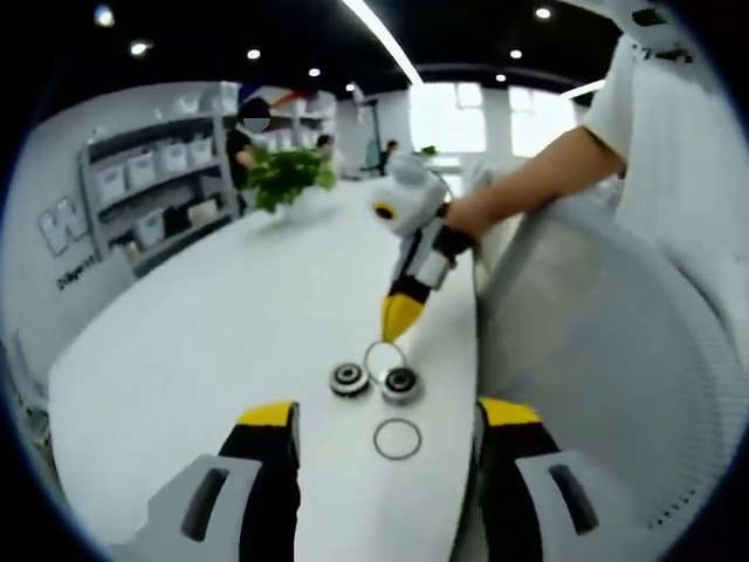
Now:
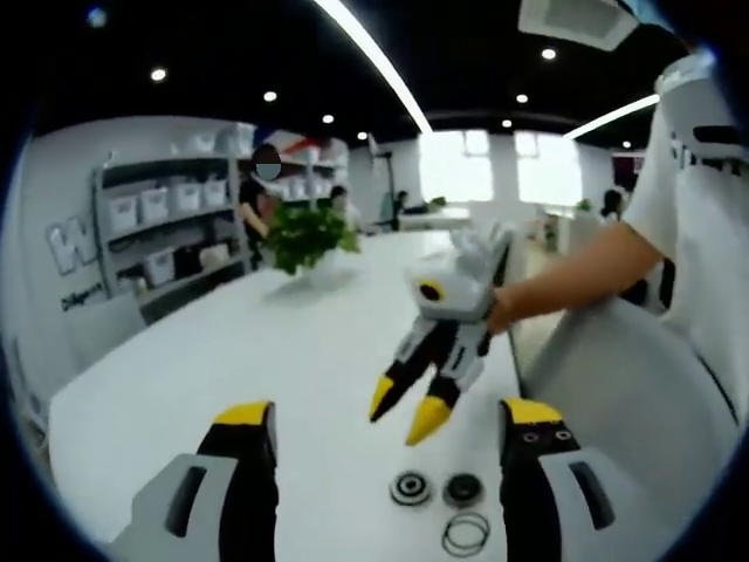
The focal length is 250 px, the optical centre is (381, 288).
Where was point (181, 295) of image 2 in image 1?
[172, 250]
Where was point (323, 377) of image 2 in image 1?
[289, 290]
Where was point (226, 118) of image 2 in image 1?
[209, 79]
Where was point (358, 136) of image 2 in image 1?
[346, 88]
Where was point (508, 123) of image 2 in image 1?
[502, 78]
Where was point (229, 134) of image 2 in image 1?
[213, 93]
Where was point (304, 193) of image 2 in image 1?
[291, 145]
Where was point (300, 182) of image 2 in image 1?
[287, 134]
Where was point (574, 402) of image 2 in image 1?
[531, 308]
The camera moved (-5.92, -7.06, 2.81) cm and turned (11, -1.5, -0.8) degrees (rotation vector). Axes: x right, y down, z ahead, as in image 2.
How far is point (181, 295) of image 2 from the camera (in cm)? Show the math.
Match in image 1: (172, 250)
Lens distortion: too large to triangulate
Depth ≈ 192.8 cm
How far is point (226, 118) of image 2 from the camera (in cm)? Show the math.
Match in image 1: (209, 79)
Lens distortion: too large to triangulate
Depth ≈ 216.5 cm
